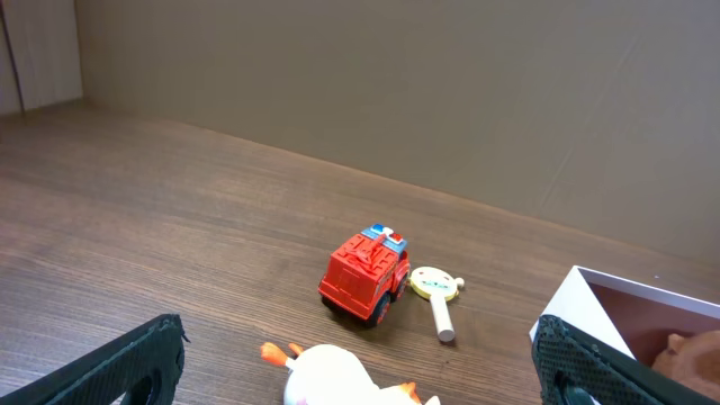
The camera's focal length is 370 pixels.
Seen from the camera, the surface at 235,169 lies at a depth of fifty-three centimetres.
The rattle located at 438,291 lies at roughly thirty-eight centimetres from the camera.
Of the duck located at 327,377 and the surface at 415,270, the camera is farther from the surface at 415,270.
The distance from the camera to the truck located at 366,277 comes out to twenty-nine centimetres.
